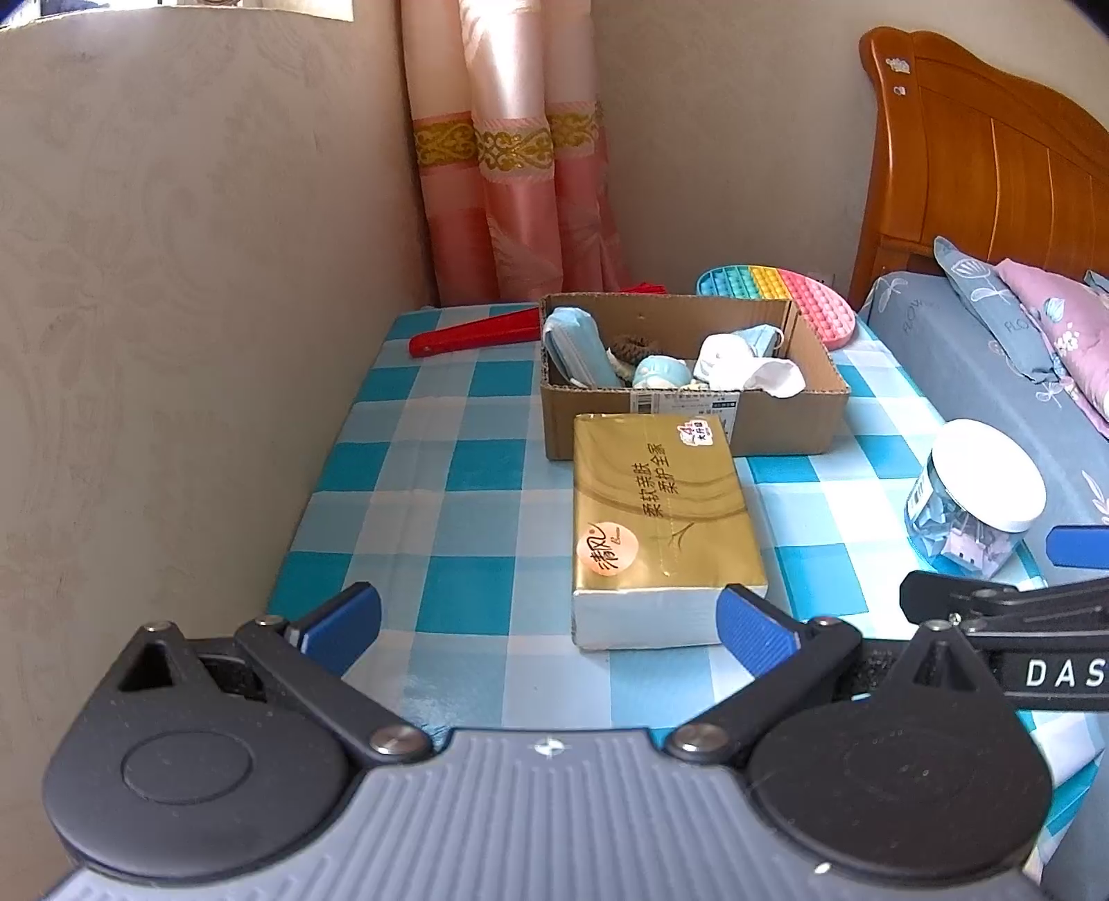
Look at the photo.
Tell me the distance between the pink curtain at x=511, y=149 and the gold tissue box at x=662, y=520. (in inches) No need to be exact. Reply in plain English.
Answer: Looks like 18 inches.
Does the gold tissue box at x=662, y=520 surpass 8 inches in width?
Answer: No
